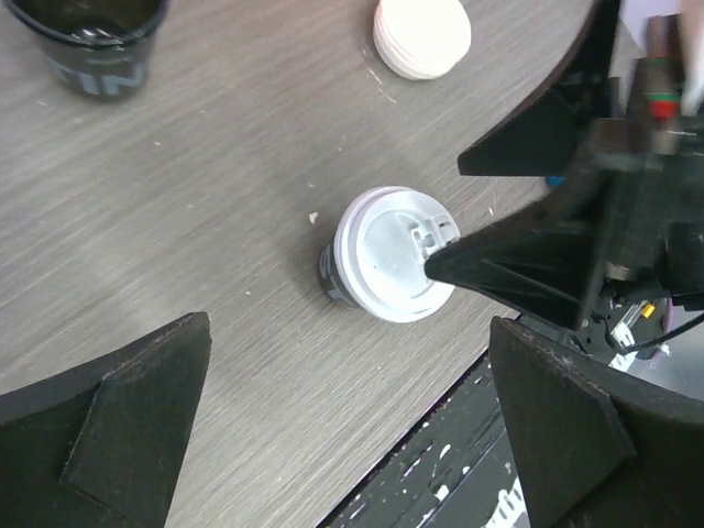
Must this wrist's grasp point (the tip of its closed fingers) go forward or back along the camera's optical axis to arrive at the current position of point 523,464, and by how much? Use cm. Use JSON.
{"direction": "back", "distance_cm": 3.0}

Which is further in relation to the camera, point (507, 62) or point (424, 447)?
point (507, 62)

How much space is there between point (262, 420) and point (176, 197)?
0.589 feet

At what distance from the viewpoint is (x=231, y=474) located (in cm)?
34.1

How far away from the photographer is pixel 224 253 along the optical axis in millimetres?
365

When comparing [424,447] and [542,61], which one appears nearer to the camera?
[424,447]

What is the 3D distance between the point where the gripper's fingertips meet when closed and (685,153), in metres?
0.13

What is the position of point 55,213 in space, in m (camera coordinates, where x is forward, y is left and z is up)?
(0.325, 0.203, 0.034)

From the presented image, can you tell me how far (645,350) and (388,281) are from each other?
1.260 feet

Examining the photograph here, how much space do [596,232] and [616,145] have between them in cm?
3.9

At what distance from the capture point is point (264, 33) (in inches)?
16.12

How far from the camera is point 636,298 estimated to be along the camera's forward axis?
1.593 feet

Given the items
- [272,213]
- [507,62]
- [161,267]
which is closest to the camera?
[161,267]

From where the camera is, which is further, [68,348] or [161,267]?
[161,267]

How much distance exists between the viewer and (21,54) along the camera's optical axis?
0.33m

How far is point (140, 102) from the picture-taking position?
360 mm

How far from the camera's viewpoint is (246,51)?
0.40 m

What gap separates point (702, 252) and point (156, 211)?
44.4 cm

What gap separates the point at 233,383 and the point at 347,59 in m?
0.30

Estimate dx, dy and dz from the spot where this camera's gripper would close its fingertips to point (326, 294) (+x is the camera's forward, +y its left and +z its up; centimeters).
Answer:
(23.8, 2.0, -0.6)

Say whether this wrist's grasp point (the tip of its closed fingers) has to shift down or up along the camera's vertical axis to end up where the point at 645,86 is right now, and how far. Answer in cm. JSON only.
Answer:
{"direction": "up", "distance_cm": 8.0}

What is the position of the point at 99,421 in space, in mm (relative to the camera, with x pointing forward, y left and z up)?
(85, 45, -28)

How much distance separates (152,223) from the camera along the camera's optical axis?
348 millimetres

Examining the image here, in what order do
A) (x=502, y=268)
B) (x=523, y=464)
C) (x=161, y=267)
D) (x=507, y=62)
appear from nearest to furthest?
(x=523, y=464), (x=502, y=268), (x=161, y=267), (x=507, y=62)

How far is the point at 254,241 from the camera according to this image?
0.38 m

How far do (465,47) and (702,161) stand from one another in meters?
0.32

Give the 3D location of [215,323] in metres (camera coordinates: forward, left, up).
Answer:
(0.354, 0.102, -0.045)
